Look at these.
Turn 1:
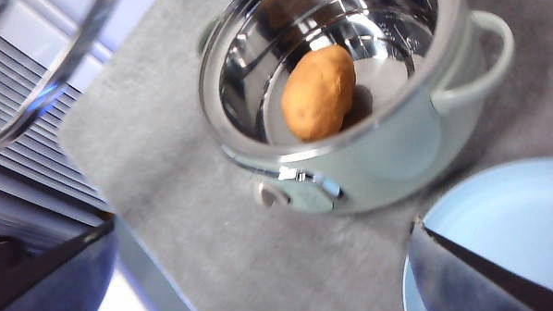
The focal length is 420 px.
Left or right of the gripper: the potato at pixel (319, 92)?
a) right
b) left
a) right
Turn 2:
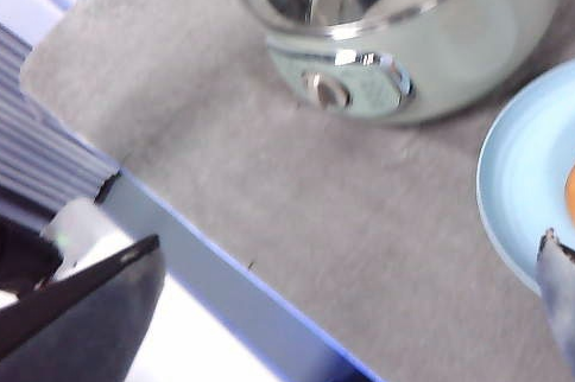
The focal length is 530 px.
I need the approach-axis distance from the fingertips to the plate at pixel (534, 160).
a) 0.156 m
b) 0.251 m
b) 0.251 m
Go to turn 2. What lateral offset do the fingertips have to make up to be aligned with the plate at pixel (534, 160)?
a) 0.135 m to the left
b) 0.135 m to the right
b) 0.135 m to the right
